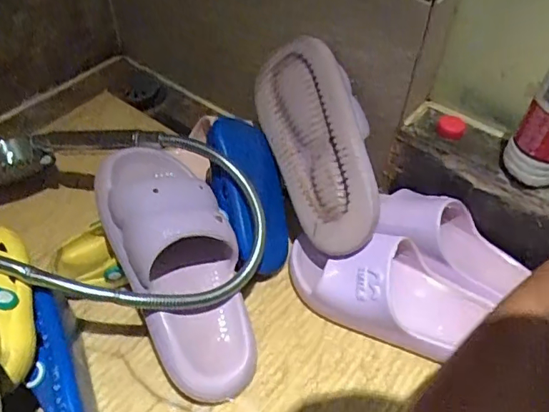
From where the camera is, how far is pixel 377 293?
0.490m

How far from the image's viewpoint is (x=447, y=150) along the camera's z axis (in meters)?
0.571

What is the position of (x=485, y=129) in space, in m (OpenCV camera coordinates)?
(0.242, -0.088, 0.578)

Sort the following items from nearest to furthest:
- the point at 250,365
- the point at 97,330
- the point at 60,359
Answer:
1. the point at 60,359
2. the point at 250,365
3. the point at 97,330

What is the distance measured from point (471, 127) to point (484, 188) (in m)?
0.072

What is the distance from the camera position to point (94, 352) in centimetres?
50.1

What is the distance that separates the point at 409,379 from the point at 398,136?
0.274 meters

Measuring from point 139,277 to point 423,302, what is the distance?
0.920 feet

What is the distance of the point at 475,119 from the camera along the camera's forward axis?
22.72 inches

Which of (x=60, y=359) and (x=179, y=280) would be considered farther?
(x=179, y=280)

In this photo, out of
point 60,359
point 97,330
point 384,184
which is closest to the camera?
point 60,359

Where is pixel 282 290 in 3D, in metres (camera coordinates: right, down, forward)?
(0.009, 0.094, 0.562)

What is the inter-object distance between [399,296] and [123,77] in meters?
0.580

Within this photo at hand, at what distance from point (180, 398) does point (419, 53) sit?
41.7cm

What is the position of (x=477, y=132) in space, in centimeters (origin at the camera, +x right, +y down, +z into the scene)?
(23.3, -8.4, 57.7)

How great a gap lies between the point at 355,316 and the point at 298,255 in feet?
0.322

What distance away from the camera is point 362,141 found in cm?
51.9

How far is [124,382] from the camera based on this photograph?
1.586ft

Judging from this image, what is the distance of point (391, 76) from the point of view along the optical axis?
1.802ft

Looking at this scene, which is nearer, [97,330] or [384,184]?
[97,330]

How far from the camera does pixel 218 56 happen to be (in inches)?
30.30

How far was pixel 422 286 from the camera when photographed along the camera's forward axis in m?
0.522

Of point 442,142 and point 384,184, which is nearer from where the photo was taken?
point 442,142
